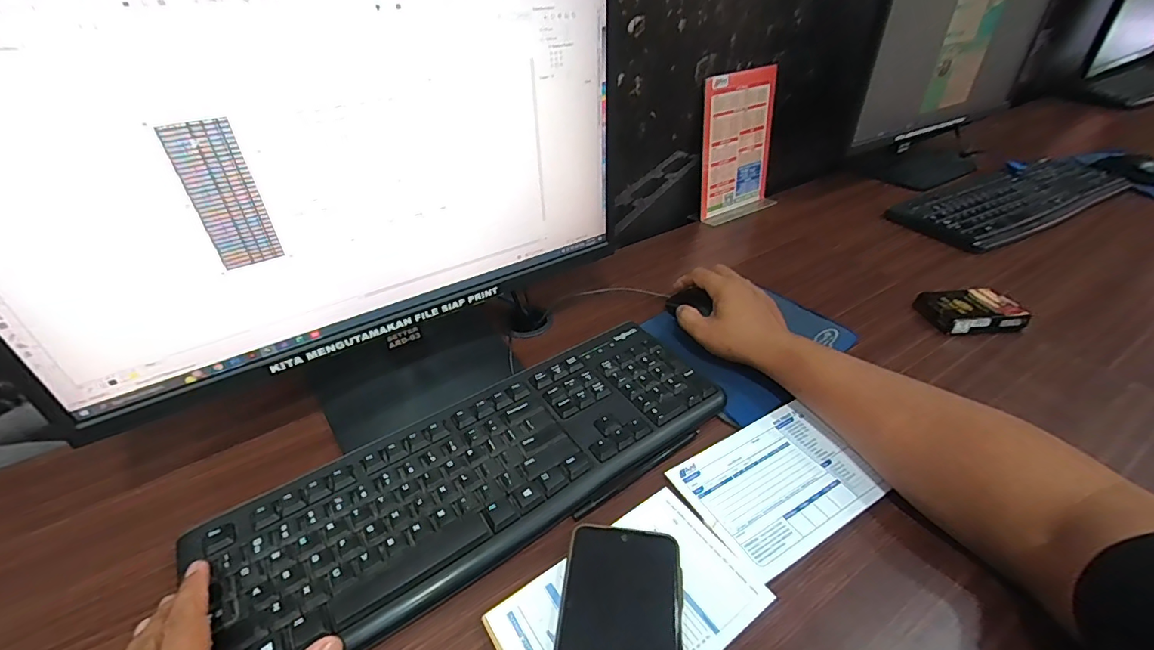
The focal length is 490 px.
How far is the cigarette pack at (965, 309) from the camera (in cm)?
56.2
